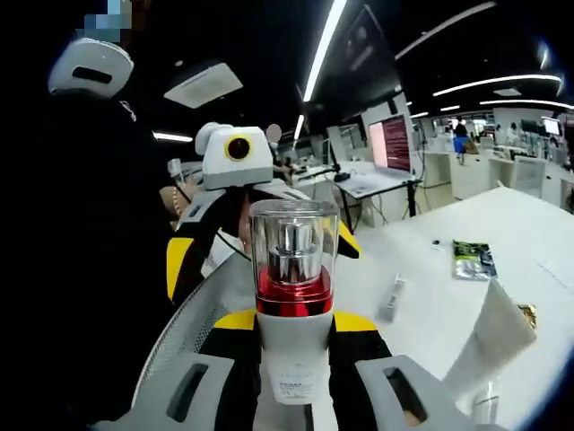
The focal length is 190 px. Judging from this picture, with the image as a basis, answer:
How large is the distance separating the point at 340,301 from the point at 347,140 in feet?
16.300

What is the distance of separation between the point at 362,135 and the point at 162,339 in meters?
5.265

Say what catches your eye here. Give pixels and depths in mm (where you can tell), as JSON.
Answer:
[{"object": "clear spray bottle", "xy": [392, 296]}, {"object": "white pump bottle", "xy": [291, 269], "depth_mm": 76}]

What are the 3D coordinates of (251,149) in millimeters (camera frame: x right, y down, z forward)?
(-48, -76, 179)

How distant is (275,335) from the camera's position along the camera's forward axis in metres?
0.080

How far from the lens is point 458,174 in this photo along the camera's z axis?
205.2 centimetres

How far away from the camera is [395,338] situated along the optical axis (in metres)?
0.232

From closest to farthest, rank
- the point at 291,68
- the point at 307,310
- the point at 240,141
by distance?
the point at 307,310, the point at 240,141, the point at 291,68

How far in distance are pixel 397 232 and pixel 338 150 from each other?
4723 mm

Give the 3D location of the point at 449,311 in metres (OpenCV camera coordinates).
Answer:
(0.265, 0.153, 0.227)

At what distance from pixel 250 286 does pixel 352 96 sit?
86.7cm

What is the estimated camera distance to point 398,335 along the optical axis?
23.6 centimetres

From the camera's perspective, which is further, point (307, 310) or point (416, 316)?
point (416, 316)

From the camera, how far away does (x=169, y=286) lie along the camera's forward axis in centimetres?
9.4

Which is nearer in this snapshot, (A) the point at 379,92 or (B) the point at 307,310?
(B) the point at 307,310

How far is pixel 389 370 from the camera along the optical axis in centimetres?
4.5

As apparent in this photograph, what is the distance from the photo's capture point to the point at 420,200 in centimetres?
265.0

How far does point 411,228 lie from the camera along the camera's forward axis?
0.543 m
